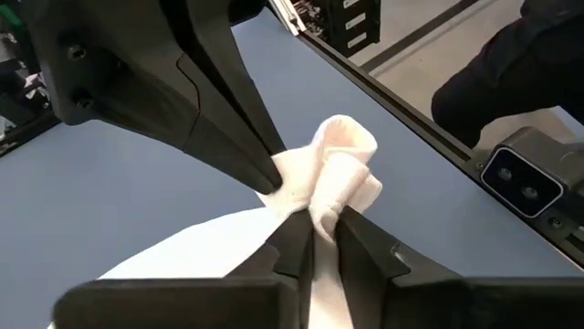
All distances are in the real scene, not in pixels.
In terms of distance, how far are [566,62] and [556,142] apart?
0.477 meters

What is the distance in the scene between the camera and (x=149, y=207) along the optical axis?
304 mm

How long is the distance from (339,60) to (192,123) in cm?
28.4

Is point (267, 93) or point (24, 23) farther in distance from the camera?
point (267, 93)

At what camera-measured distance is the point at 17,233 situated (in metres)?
0.326

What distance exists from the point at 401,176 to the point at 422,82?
1379 millimetres

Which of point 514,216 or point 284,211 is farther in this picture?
point 514,216

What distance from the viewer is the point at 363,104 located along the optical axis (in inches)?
11.88

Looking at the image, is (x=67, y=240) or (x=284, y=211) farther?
(x=67, y=240)

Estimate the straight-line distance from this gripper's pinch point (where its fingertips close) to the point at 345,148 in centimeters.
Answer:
2.8

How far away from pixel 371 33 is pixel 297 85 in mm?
350

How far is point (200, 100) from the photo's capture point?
95mm

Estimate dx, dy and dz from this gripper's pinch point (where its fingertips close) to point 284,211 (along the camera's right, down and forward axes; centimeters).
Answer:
(-1.4, -0.3, 0.2)

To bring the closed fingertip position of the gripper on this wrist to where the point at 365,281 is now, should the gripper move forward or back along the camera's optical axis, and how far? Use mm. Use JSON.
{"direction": "back", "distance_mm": 38}

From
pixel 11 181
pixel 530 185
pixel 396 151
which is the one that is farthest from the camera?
pixel 11 181

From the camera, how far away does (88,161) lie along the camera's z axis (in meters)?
0.368

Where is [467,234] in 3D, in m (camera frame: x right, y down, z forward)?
(0.122, 0.047, 0.207)

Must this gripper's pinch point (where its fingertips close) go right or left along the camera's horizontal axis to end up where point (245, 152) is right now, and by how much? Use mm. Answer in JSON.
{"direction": "left", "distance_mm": 27}

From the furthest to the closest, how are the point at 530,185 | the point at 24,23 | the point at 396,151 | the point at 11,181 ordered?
the point at 11,181
the point at 396,151
the point at 530,185
the point at 24,23

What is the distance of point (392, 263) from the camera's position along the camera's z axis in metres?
0.064

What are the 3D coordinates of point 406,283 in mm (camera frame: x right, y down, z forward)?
(21, 21, 54)

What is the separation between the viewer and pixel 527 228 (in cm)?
19.9

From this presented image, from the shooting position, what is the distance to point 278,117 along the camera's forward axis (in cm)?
32.1

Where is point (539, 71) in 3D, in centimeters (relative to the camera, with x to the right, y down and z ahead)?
(45.1, -17.6, 53.7)

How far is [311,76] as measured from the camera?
345mm

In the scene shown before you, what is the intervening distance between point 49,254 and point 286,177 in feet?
1.067

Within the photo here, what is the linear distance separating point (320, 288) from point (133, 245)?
0.813ft
